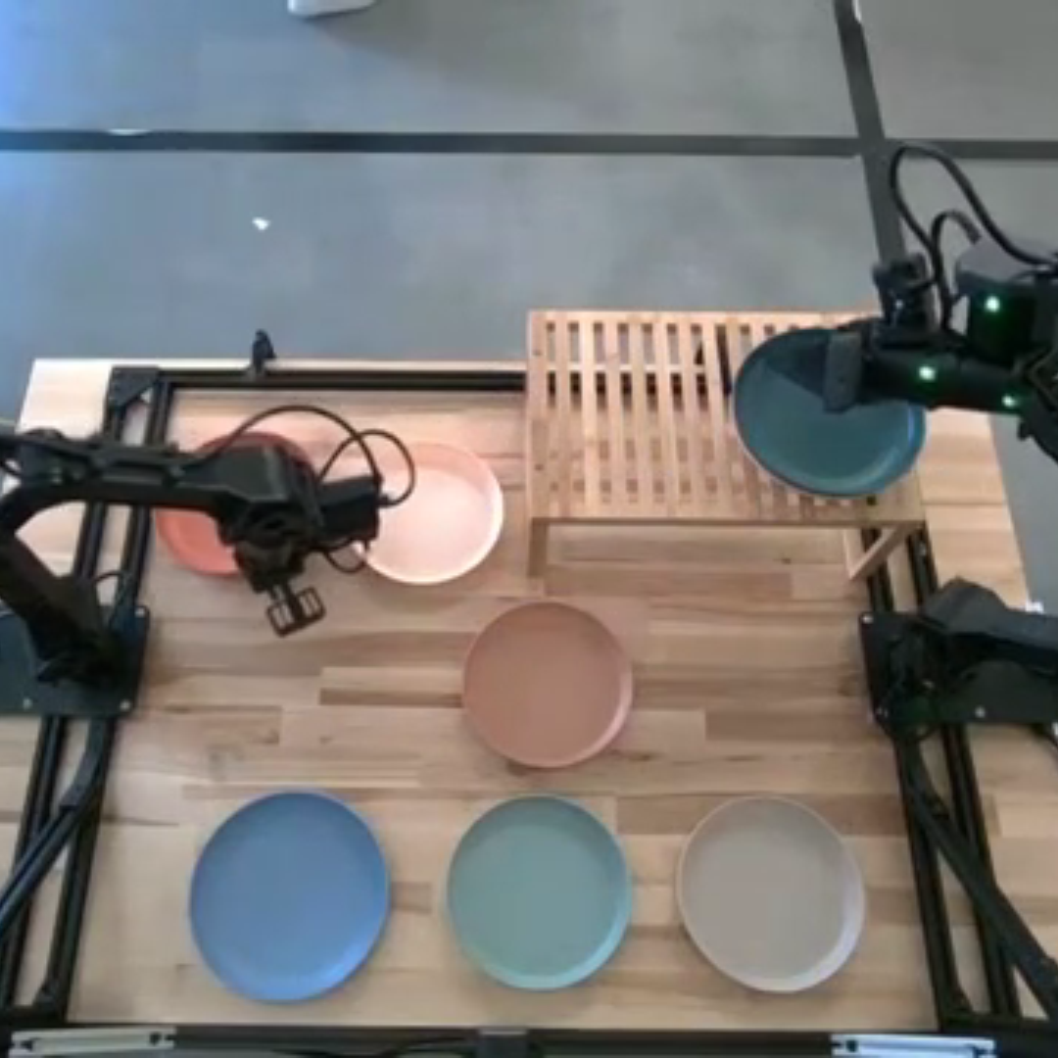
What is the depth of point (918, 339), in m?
0.70
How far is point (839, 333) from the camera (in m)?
0.67
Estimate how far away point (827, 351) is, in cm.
67.3
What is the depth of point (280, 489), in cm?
80.7
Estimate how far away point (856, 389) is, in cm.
67.7
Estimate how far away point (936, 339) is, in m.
0.69
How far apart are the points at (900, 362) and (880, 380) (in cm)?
2.0
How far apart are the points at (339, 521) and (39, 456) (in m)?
0.28
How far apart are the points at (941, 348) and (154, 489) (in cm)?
61.3
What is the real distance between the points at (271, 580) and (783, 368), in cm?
54.5
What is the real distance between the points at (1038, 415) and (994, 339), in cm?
6.0
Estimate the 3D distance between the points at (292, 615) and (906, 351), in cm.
61.7
